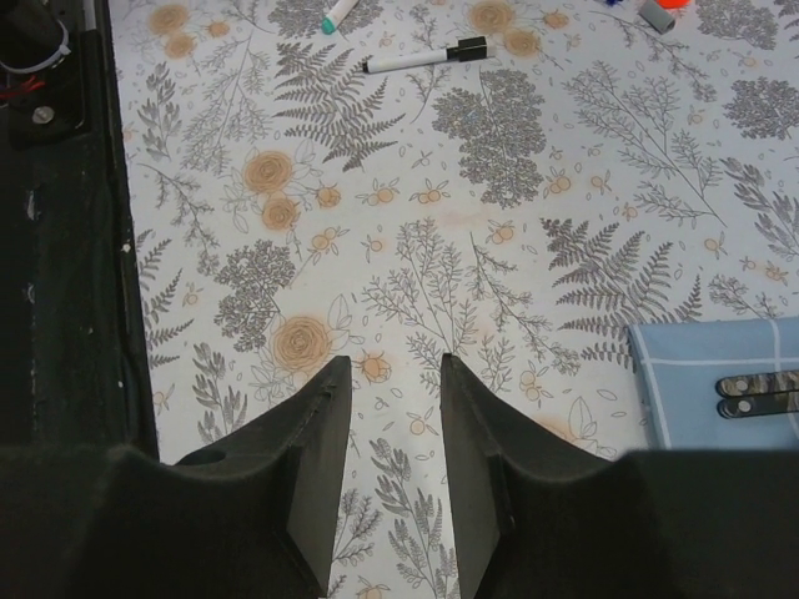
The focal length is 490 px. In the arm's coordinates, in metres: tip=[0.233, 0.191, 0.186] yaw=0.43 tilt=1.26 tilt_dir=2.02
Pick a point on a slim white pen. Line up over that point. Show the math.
Slim white pen: at (472, 49)
Where the gripper would land: (418, 439)
Offset right in the picture ≈ 0.049 m
Offset up in the picture ≈ 0.309 m
Picture right, in the arm's axes = (cos(yaw), sin(yaw)) = (cos(0.43), sin(0.43)) = (0.909, 0.417)
Picture up, in the arm's axes = (-sin(yaw), cos(yaw)) = (-0.417, 0.909)
Move = offset right × picture right + offset up × picture up = 0.049 × (0.909, 0.417) + 0.309 × (-0.417, 0.909) = (-0.084, 0.301) m
Target = tip + move = (0.233, 0.191) + (-0.084, 0.301) = (0.149, 0.492) m
Distance to move = √((-0.084)² + 0.301²) = 0.313 m
Already lined up (within 0.02 m)? 0.313 ≥ 0.02, so no
